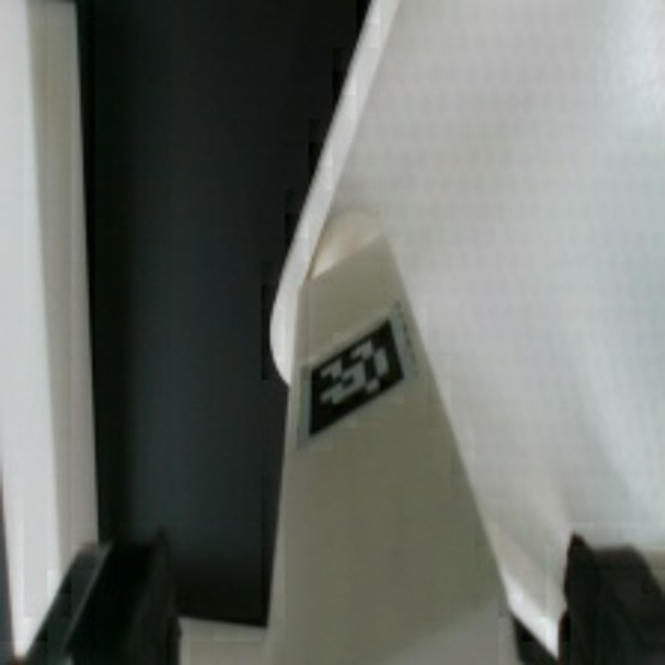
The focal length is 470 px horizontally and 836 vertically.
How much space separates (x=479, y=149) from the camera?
0.596 ft

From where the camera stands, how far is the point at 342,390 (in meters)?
0.104

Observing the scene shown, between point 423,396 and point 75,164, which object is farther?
point 75,164

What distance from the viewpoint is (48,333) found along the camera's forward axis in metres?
0.169

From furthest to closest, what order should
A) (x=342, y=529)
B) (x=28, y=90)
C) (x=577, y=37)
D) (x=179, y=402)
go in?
(x=179, y=402), (x=577, y=37), (x=28, y=90), (x=342, y=529)

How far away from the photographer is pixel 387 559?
6.7 centimetres

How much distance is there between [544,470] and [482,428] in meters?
0.030

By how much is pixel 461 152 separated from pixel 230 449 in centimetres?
12.1

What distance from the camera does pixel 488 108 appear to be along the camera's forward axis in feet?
0.587

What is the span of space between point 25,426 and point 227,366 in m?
0.074

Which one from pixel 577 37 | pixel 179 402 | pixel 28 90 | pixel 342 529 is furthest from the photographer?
pixel 179 402

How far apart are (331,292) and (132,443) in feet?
0.384

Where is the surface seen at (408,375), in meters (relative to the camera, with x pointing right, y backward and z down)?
(0.015, -0.097, 0.006)

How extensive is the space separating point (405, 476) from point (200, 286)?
0.139 metres

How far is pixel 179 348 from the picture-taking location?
0.201 meters

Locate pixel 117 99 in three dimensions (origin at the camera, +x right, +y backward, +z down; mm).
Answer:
(-85, -182, -50)

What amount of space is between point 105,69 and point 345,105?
9.5cm

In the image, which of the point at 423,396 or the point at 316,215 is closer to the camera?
the point at 423,396

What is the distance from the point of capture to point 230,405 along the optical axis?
0.205m

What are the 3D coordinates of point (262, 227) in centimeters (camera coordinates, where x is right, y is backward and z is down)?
(-3.0, -19.1, -2.3)

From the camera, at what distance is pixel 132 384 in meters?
0.204

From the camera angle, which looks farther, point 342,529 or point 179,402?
point 179,402

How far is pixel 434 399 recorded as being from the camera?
89 mm
